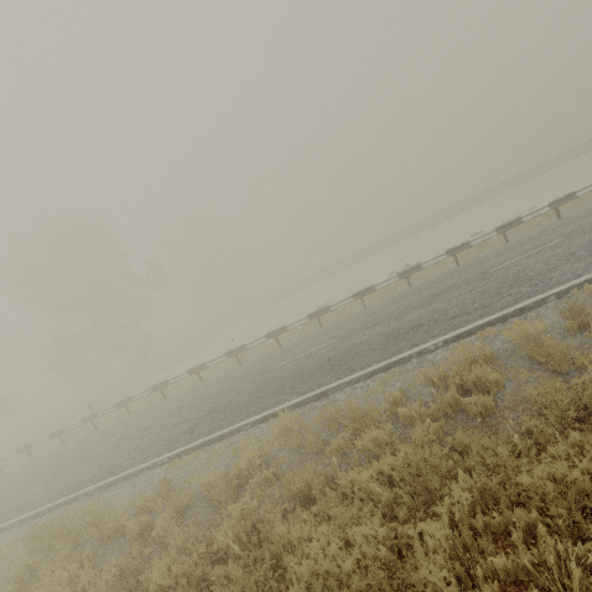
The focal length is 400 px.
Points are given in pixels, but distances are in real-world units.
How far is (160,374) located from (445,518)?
31187 mm

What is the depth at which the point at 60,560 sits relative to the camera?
718 cm

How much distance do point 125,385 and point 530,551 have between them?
34566 millimetres

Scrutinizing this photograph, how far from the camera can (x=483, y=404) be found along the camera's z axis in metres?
5.58

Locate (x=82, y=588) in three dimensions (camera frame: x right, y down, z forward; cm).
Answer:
(-342, 471, 608)

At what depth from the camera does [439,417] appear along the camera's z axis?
239 inches

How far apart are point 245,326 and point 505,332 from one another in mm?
33144

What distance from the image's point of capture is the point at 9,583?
6.88 metres

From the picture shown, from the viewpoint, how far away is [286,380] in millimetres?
11158

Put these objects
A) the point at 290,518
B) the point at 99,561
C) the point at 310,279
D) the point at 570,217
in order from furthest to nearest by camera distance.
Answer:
the point at 310,279, the point at 570,217, the point at 99,561, the point at 290,518

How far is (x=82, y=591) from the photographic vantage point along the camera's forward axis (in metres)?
6.08

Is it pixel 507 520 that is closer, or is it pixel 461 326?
pixel 507 520

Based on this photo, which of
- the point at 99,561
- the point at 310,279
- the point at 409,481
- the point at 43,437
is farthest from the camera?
the point at 310,279

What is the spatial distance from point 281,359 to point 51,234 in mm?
33565

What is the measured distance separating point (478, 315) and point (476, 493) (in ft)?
19.2

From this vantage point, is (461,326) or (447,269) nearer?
(461,326)

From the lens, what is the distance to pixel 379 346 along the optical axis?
1024cm

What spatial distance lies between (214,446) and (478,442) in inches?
261

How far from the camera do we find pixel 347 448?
6289mm

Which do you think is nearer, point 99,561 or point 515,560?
point 515,560

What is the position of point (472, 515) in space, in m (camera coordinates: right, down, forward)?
(1.97, 2.46, 4.20)
